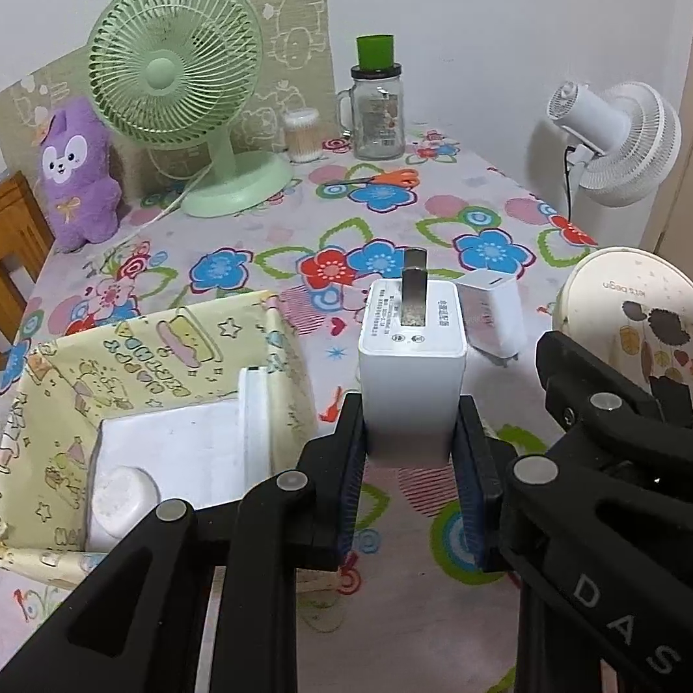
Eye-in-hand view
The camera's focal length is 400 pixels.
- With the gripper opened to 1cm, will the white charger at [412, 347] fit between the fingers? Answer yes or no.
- No.
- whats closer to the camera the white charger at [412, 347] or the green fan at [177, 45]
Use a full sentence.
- Of the white charger at [412, 347] and the green fan at [177, 45], nearest the camera position is the white charger.
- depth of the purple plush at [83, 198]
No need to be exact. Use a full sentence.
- In this image, the depth of the purple plush at [83, 198] is roughly 42cm.
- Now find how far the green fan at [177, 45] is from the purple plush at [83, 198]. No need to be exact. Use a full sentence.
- The purple plush at [83, 198] and the green fan at [177, 45] are 28cm apart.
